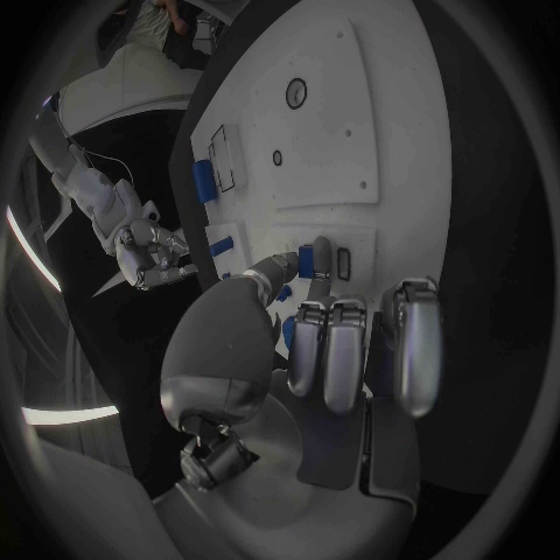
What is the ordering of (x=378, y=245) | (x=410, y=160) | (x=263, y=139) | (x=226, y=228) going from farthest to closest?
(x=226, y=228)
(x=263, y=139)
(x=378, y=245)
(x=410, y=160)

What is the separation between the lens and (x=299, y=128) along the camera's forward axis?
0.101 meters

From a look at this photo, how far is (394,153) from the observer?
7.1 centimetres

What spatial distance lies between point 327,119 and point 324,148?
0.69 inches

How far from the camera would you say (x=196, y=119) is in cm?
21.1

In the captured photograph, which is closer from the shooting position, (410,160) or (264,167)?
(410,160)

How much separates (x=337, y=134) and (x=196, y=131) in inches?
10.99

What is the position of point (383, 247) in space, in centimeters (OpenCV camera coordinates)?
(7.3, -2.0, 10.0)

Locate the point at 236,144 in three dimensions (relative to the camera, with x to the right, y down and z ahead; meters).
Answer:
(-0.056, -0.132, 0.157)

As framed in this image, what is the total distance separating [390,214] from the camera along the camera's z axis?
88 mm

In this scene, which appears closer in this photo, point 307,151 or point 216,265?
point 307,151

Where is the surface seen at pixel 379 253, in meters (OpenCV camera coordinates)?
(0.073, -0.017, 0.104)

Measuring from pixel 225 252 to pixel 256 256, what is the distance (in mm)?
79

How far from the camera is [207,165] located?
211mm

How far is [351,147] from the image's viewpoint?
0.083 meters

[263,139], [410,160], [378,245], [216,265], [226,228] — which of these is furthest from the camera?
[216,265]

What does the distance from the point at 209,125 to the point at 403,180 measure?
10.46 inches

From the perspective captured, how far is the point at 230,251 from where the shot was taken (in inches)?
10.07

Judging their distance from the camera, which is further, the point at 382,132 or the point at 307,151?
the point at 307,151

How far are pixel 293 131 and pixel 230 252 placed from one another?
189 millimetres

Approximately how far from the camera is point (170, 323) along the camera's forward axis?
42.13 inches

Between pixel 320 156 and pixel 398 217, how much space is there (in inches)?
2.56

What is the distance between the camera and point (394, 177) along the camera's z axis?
77 millimetres
